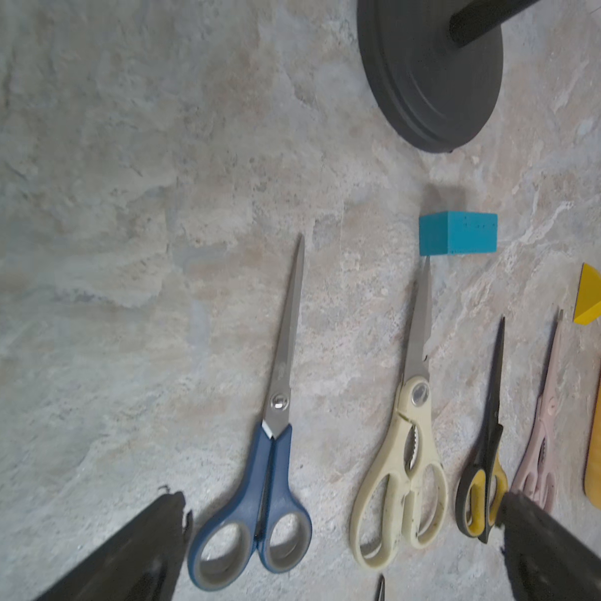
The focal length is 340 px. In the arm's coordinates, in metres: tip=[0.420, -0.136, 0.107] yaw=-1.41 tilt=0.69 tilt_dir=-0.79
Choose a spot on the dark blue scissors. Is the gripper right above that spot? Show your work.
Dark blue scissors: pixel (263, 502)
Where the gripper would land: (245, 405)
Gap right in the image ≈ 0.007 m
Gap up in the image ≈ -0.050 m
Image right, in the arm's axes = (cos(yaw), sin(yaw)) = (cos(-1.41), sin(-1.41)) = (0.160, -0.987)
Image up, in the arm's axes = (-sin(yaw), cos(yaw)) = (0.987, 0.160)
Move = gap right × image right + gap up × image up = 0.007 × (0.160, -0.987) + (-0.050) × (0.987, 0.160) = (-0.048, -0.015) m
Target = tip + move = (0.420, -0.136) + (-0.048, -0.015) = (0.372, -0.151) m
Length of the move = √((-0.048)² + (-0.015)²) = 0.050 m
Lined up (within 0.02 m)? 0.050 ≥ 0.02, so no
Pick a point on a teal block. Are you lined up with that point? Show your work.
Teal block: pixel (454, 232)
Where the gripper would land: (245, 405)
Gap right in the image ≈ 0.121 m
Gap up in the image ≈ 0.087 m
Image right, in the arm's axes = (cos(yaw), sin(yaw)) = (cos(-1.41), sin(-1.41)) = (0.160, -0.987)
Image up, in the arm's axes = (-sin(yaw), cos(yaw)) = (0.987, 0.160)
Move = gap right × image right + gap up × image up = 0.121 × (0.160, -0.987) + 0.087 × (0.987, 0.160) = (0.105, -0.106) m
Target = tip + move = (0.420, -0.136) + (0.105, -0.106) = (0.525, -0.242) m
Length of the move = √(0.105² + (-0.106)²) = 0.149 m
Lined up (within 0.02 m)? 0.149 ≥ 0.02, so no
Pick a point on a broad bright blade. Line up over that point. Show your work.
Broad bright blade: pixel (280, 386)
Where the gripper would land: (245, 405)
Gap right in the image ≈ 0.016 m
Gap up in the image ≈ 0.007 m
Image right, in the arm's axes = (cos(yaw), sin(yaw)) = (cos(-1.41), sin(-1.41)) = (0.160, -0.987)
Image up, in the arm's axes = (-sin(yaw), cos(yaw)) = (0.987, 0.160)
Move = gap right × image right + gap up × image up = 0.016 × (0.160, -0.987) + 0.007 × (0.987, 0.160) = (0.009, -0.015) m
Target = tip + move = (0.420, -0.136) + (0.009, -0.015) = (0.429, -0.151) m
Length of the move = √(0.009² + (-0.015)²) = 0.017 m
Lined up before moving (within 0.02 m)? 0.017 < 0.02, so yes
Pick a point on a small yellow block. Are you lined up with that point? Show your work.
Small yellow block: pixel (597, 299)
Where the gripper would land: (245, 405)
Gap right in the image ≈ 0.347 m
Gap up in the image ≈ 0.041 m
Image right, in the arm's axes = (cos(yaw), sin(yaw)) = (cos(-1.41), sin(-1.41)) = (0.160, -0.987)
Image up, in the arm's axes = (-sin(yaw), cos(yaw)) = (0.987, 0.160)
Move = gap right × image right + gap up × image up = 0.347 × (0.160, -0.987) + 0.041 × (0.987, 0.160) = (0.096, -0.336) m
Target = tip + move = (0.420, -0.136) + (0.096, -0.336) = (0.516, -0.472) m
Length of the move = √(0.096² + (-0.336)²) = 0.349 m
Lined up (within 0.02 m)? 0.349 ≥ 0.02, so no
